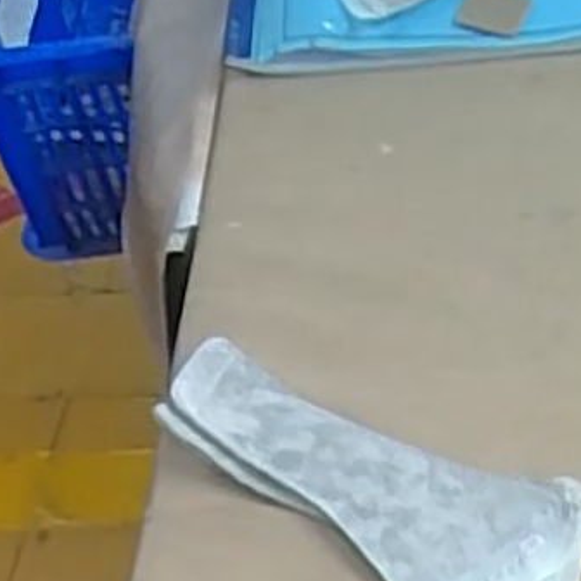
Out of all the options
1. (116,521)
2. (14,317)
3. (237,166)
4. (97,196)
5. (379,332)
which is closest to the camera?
(379,332)

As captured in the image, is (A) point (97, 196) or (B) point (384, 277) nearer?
(B) point (384, 277)

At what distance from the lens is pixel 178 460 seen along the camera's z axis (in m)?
0.431

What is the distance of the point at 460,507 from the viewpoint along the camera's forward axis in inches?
15.44

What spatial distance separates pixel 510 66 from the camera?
582 millimetres

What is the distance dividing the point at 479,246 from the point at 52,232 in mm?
493

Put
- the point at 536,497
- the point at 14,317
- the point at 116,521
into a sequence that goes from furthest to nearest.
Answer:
the point at 14,317, the point at 116,521, the point at 536,497

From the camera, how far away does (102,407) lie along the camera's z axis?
4.560ft

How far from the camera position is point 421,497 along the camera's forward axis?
1.303ft

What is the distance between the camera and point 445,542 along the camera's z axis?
15.20 inches

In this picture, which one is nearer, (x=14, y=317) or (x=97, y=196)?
(x=97, y=196)

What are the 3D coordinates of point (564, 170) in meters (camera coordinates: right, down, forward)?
(0.119, -0.053, 0.509)

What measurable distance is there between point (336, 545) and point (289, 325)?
11.3 cm

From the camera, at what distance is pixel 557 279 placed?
1.550ft

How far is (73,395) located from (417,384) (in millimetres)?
1027

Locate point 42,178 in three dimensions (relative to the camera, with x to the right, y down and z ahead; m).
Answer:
(-0.178, -0.080, 0.888)

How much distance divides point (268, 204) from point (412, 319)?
9.8cm

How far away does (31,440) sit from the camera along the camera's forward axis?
139.7cm

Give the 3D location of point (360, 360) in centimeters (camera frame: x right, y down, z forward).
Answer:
(2.7, 2.7, 45.9)

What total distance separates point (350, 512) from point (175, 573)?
0.063 metres

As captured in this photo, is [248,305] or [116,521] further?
[116,521]

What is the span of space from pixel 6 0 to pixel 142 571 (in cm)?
62.5

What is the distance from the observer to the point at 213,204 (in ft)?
1.763
